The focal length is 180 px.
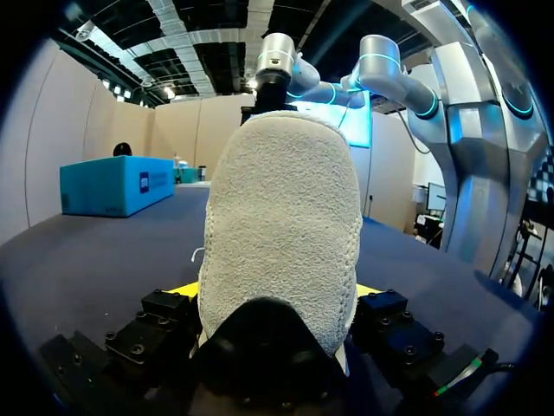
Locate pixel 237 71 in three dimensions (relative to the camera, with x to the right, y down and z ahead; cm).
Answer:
(-105.3, -390.0, 390.6)

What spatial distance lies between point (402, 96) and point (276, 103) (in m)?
0.368

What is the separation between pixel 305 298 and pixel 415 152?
123.91 inches

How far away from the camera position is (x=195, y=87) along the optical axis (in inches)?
164.16

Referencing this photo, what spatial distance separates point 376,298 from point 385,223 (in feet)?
9.222

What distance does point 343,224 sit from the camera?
0.064 meters

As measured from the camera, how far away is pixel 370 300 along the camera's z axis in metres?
0.068

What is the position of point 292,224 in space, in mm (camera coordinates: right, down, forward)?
(6, 4, 62)

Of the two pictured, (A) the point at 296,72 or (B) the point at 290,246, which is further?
(A) the point at 296,72

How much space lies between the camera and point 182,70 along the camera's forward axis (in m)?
3.453

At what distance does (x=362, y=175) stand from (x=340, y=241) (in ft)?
8.267

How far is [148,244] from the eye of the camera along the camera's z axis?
0.720ft

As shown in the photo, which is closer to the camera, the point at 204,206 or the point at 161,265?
the point at 161,265

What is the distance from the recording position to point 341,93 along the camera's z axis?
0.591m

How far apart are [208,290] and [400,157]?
9.678ft

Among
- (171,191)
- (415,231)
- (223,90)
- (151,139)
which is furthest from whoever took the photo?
(223,90)

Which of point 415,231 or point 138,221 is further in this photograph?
point 415,231

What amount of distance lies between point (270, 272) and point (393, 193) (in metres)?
2.845

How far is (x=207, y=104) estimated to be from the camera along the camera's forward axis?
207.3 cm

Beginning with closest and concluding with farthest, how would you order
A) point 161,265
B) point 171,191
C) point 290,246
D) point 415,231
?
point 290,246, point 161,265, point 171,191, point 415,231

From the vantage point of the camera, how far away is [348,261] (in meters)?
0.062

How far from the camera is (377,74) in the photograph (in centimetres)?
31.0

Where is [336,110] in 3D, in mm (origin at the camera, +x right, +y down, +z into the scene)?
(578, -966, 1483)
